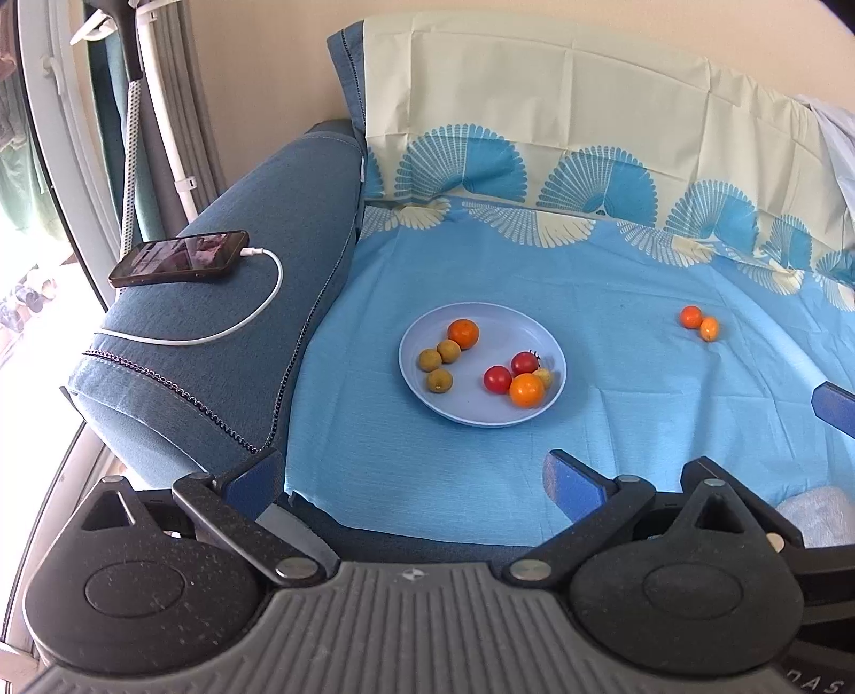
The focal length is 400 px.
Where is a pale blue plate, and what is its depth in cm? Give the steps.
Pixel: (508, 331)
Opposite edges: (399, 365), (565, 365)
Apparent size = 565 − 399 = 166 px
True size ≈ 19.4 cm
Distance from the camera = focal length × true size / apparent size = 400 × 19.4 / 166 = 46.7 cm
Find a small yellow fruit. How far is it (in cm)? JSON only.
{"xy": [449, 350], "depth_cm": 46.1}
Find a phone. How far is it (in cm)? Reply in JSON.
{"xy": [206, 256], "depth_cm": 34.5}
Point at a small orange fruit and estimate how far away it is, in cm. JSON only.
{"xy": [710, 326], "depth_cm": 48.3}
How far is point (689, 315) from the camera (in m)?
0.505
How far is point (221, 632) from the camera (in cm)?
4.1
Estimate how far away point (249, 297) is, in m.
0.348
